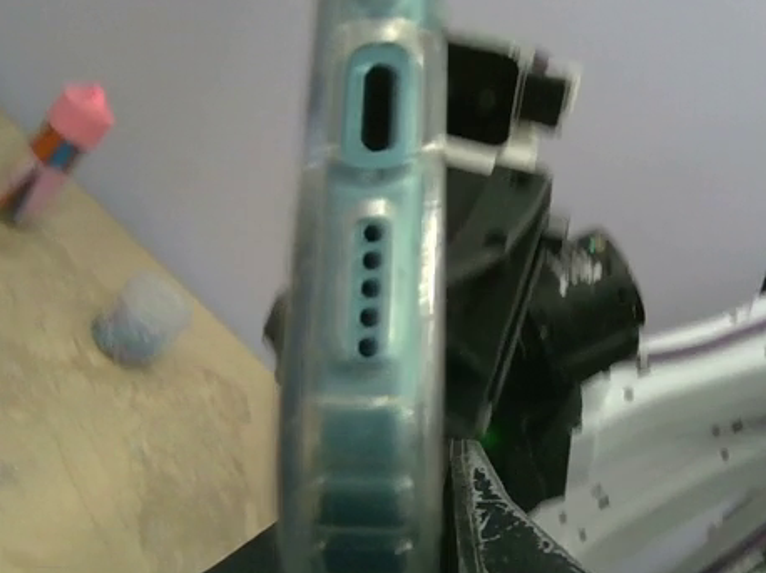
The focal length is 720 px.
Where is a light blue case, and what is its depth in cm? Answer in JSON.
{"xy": [362, 351], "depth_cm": 6.3}
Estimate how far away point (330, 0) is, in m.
0.073
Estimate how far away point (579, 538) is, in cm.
47.0
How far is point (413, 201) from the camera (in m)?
0.068
